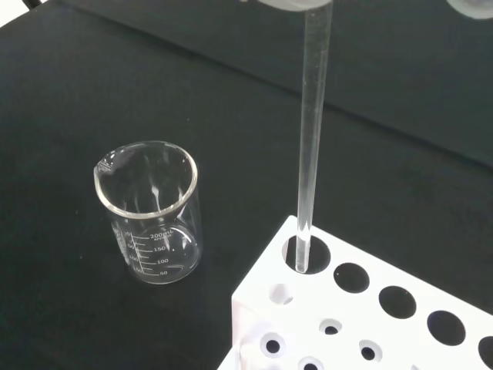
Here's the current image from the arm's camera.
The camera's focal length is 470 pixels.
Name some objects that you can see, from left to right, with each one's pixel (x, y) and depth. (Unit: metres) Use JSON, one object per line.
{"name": "clear glass beaker", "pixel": [149, 190], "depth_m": 0.374}
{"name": "white test tube rack", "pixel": [362, 311], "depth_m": 0.271}

